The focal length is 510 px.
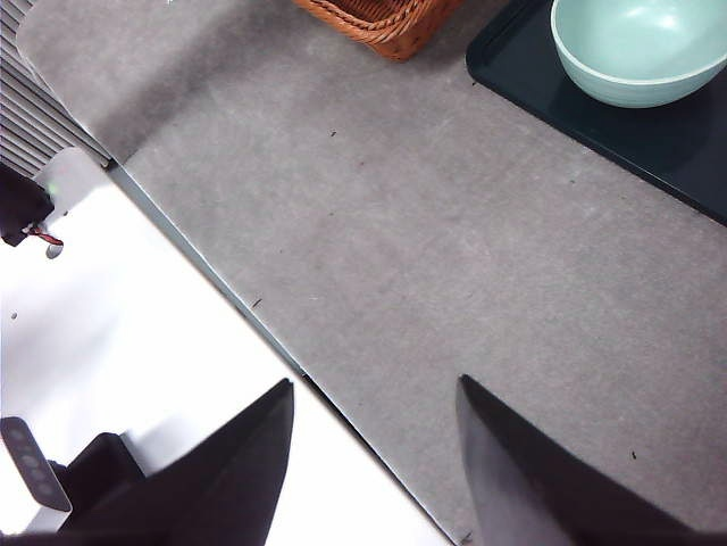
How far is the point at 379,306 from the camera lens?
367 mm

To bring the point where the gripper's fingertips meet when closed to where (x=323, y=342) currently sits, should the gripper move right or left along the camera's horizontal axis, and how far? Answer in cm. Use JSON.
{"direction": "left", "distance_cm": 3.7}

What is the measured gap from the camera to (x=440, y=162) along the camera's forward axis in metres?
0.396

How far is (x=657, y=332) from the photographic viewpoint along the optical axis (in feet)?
1.014

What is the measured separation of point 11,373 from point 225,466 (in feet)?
1.517

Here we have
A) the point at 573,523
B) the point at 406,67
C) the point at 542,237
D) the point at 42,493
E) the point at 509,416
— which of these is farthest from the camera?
the point at 406,67

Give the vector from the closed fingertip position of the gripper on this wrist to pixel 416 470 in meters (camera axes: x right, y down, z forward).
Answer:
(0.026, 0.094, 0.197)

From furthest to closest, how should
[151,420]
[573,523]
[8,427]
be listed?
[151,420]
[8,427]
[573,523]

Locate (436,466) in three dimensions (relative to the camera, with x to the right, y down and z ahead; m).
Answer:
(0.040, 0.121, 0.318)

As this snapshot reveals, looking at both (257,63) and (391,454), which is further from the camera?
(257,63)

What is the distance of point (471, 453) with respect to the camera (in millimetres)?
107

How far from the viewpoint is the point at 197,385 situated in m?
0.385

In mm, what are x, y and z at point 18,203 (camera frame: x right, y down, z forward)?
(-326, -63, 474)

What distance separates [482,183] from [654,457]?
8.15 inches

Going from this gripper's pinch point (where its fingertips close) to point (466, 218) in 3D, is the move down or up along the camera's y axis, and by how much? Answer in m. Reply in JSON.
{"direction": "up", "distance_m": 0.068}

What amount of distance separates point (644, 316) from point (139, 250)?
1.306 ft

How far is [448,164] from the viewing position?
15.49 inches

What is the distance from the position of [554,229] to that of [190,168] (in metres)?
0.323

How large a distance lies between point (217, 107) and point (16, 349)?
281 millimetres

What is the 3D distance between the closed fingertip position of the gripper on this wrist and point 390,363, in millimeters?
229

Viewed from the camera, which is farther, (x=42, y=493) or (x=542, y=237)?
(x=542, y=237)

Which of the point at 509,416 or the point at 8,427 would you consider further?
the point at 8,427

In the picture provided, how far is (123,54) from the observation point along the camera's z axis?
0.563 metres

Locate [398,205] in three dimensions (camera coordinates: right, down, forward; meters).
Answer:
(0.020, -0.051, 0.393)

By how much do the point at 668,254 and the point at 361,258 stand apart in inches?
8.02

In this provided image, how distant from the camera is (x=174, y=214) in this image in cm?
45.7

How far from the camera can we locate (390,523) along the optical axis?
31.2 cm
